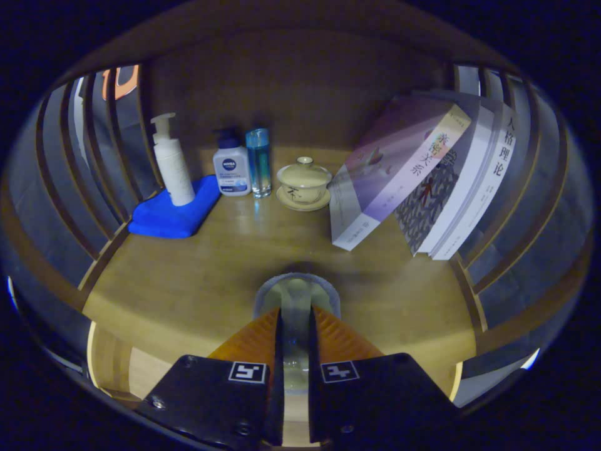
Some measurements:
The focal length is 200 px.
How much depth separates the spot at (200, 269) from the spot at (416, 223)? 35 mm.
I'm wondering how far the spot at (200, 269) is from the spot at (416, 223). 297 mm.
Give me the range from the camera to the spot at (297, 91). 239 mm.
Camera distance of the spot at (426, 284)? 209 mm.
what depth is the spot at (359, 166) at 267 mm.
Distance of the spot at (304, 133) from the lens? 293 mm.
Distance between the spot at (359, 166) and the spot at (297, 91) please 164 mm.
